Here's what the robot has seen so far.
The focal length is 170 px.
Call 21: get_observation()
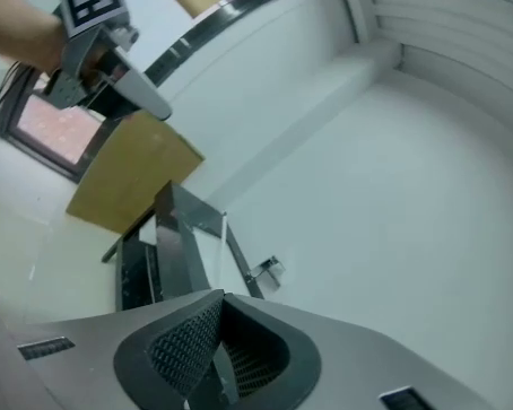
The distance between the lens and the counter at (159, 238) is 33.3 inches.
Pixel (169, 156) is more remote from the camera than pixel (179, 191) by 16.2 inches.
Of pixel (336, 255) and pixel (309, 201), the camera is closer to pixel (336, 255).
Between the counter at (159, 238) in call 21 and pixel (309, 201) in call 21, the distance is 37.8 inches.
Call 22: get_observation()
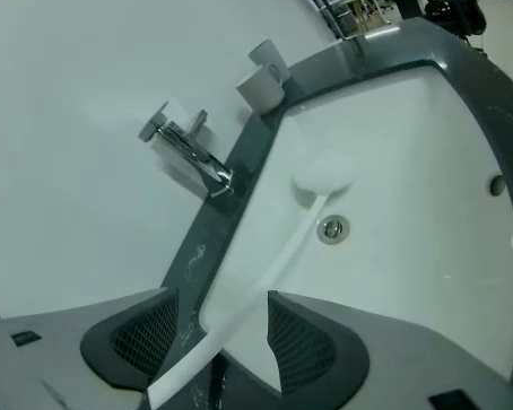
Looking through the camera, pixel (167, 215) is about 13.1 inches away.
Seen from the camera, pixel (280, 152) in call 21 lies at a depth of 51.5 inches.
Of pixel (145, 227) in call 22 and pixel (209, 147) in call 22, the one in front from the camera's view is pixel (145, 227) in call 22.
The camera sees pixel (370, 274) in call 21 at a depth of 31.9 inches.
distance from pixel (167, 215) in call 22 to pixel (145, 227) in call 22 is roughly 2.1 inches
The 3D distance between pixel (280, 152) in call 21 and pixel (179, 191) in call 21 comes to 31.8 inches.
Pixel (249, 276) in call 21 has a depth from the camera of 40.5 inches.
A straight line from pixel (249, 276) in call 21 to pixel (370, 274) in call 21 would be 26.8 inches long.
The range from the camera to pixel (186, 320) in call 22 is 9.9 inches.
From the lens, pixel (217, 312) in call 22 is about 9.8 inches away.
